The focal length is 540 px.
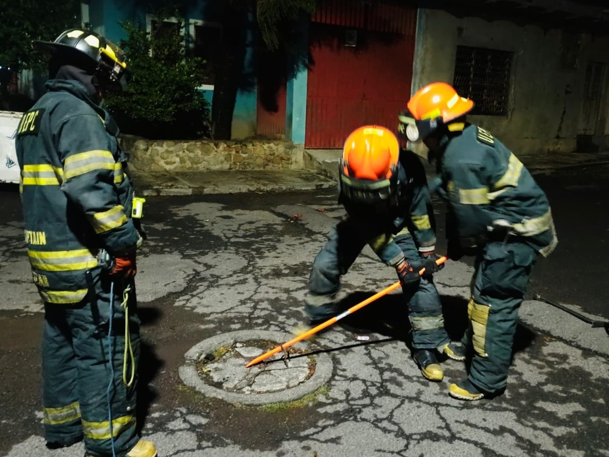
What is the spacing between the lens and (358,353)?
12.1ft

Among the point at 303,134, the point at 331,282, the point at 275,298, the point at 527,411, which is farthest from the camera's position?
the point at 303,134

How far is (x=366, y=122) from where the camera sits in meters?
12.5

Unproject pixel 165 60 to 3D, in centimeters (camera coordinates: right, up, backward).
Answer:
(-263, 318, -1023)

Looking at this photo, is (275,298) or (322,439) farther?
(275,298)

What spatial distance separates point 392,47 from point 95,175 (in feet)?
36.9

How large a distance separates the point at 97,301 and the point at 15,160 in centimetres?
676

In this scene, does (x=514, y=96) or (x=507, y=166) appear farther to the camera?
(x=514, y=96)

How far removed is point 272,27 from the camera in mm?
9654

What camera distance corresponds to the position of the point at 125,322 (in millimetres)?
2511

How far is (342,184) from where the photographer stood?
10.6 feet

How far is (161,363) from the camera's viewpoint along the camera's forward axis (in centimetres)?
350

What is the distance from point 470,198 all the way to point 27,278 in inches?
156

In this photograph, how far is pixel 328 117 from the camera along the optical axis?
1195 centimetres

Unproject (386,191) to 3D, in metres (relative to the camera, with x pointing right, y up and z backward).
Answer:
(0.47, 0.21, -3.06)

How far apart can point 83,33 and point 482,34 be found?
507 inches

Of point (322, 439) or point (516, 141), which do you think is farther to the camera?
point (516, 141)

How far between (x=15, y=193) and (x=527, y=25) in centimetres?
1266

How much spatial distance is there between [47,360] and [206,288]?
2.18 m

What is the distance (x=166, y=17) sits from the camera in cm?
1049

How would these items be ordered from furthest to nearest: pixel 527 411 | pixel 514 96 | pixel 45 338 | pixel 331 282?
1. pixel 514 96
2. pixel 331 282
3. pixel 527 411
4. pixel 45 338

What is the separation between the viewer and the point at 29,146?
2.34 m

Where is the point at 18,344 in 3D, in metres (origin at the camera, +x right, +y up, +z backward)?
(-1.96, -0.80, -3.71)
